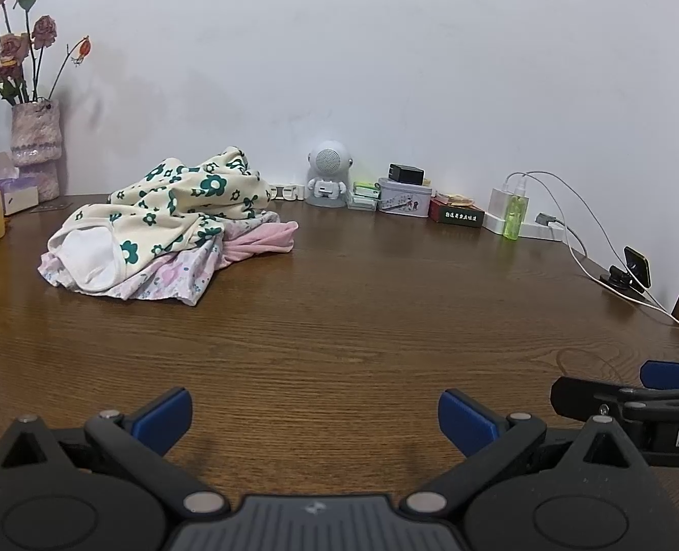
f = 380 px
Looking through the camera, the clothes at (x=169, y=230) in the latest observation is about 36 cm away.
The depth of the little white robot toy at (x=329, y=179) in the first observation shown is 75 cm.
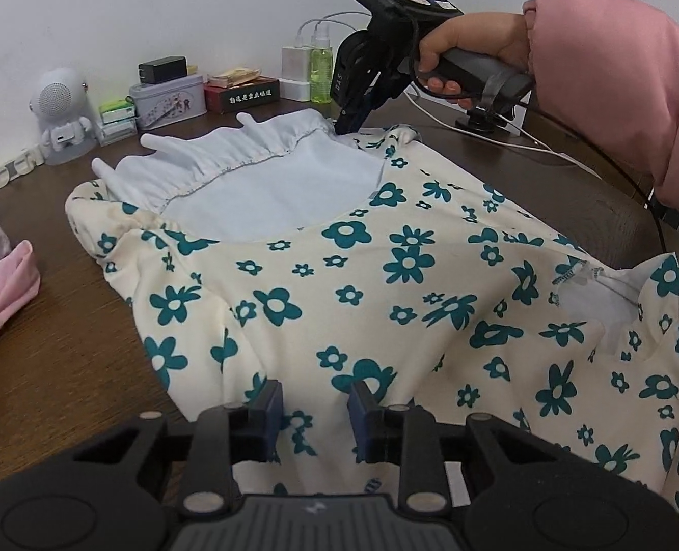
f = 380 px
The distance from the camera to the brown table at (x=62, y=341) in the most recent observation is 18 cm.
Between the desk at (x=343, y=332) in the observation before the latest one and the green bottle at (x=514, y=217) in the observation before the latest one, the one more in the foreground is the desk.
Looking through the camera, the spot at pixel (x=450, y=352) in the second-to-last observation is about 30 cm away.
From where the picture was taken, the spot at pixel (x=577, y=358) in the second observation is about 17 cm away.
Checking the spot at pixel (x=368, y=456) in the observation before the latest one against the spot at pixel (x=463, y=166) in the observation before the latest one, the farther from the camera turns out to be the spot at pixel (x=463, y=166) in the observation before the latest one.
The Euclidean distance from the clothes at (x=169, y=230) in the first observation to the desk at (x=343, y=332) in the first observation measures 20 cm.
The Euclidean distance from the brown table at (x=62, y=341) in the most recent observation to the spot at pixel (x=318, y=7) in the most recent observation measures 68 cm.
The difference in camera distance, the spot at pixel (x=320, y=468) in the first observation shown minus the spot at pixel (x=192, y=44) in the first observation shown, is -48 cm.
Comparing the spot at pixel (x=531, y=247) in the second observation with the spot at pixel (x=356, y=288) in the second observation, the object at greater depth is the spot at pixel (x=531, y=247) in the second observation.
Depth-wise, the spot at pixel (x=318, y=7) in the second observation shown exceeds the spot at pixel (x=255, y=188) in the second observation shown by 26 cm.
